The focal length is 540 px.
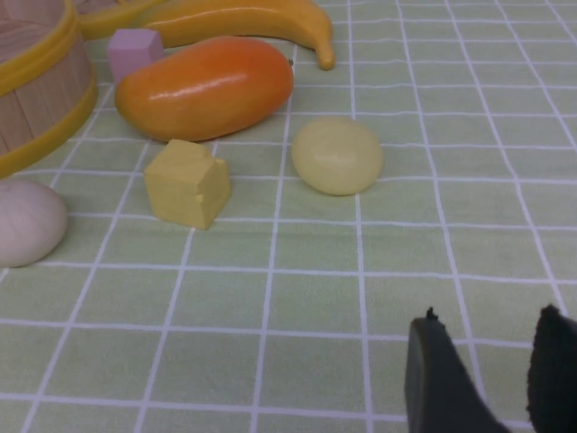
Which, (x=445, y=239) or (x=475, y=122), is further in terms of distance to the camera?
(x=475, y=122)

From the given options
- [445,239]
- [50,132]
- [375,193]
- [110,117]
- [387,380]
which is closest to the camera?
[387,380]

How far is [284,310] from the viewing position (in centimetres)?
27.2

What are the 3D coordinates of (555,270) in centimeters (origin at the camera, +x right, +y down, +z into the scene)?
(13.9, 2.8, 28.8)

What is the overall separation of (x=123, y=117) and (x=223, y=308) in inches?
6.60

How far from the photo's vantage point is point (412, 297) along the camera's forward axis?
27.6 centimetres

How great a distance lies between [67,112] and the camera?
38.1 cm

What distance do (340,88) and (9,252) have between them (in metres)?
0.267

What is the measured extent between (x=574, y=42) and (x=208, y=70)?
0.325 meters

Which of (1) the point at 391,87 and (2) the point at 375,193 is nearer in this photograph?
(2) the point at 375,193

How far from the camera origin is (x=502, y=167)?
35.3cm

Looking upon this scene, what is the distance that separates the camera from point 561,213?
12.60 inches

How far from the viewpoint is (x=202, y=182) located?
11.72 inches

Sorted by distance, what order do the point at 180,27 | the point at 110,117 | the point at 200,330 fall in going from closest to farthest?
the point at 200,330
the point at 110,117
the point at 180,27

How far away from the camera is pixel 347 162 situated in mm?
318

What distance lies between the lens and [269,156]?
1.207 feet

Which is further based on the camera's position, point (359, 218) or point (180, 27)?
point (180, 27)

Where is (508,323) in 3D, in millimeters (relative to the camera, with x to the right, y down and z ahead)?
(105, 51, 264)

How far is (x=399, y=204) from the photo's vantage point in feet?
1.079

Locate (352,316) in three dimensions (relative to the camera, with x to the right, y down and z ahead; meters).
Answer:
(0.032, 0.049, 0.269)

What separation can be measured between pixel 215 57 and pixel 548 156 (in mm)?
225

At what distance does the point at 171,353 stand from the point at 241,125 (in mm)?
179

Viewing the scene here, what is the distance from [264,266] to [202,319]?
4.6cm
